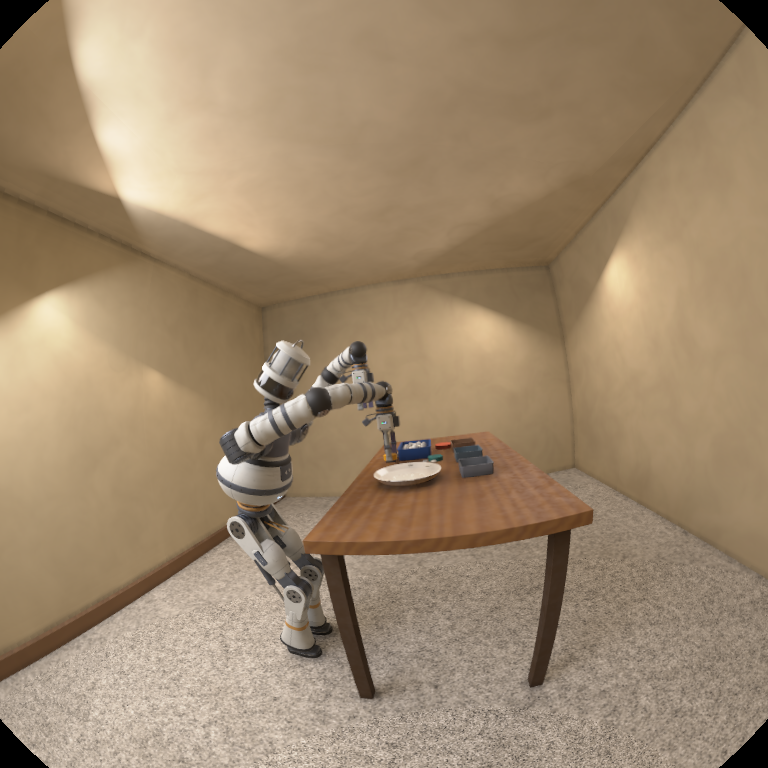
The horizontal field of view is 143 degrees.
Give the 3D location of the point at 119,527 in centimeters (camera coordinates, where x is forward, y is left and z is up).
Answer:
(124.3, 162.8, -88.3)

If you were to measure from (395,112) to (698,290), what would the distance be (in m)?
1.82

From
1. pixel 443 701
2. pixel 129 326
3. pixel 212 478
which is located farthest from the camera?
pixel 212 478

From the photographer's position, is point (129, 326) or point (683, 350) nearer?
point (683, 350)

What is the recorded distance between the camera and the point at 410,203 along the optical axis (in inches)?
71.45

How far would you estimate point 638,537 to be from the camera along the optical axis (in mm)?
1304

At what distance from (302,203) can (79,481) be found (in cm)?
214.4

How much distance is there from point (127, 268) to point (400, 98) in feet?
6.59

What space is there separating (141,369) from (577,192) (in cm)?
331.6

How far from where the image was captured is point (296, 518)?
2734 mm

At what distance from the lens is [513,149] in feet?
4.08

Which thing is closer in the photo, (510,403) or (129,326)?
(129,326)

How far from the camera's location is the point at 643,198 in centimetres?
121.1

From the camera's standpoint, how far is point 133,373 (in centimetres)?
159.6

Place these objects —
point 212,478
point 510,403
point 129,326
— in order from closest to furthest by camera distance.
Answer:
1. point 129,326
2. point 212,478
3. point 510,403

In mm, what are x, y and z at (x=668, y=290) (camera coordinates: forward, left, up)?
(1253, -1755, 577)

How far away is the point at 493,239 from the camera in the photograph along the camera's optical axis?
7.917ft

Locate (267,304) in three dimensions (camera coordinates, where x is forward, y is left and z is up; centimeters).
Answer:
(347.3, 141.8, 96.8)

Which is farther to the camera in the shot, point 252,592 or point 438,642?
point 252,592

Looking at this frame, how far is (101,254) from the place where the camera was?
4.153 ft

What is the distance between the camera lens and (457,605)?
4.091 feet

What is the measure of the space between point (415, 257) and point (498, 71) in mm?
2015

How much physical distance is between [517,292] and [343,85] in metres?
2.83
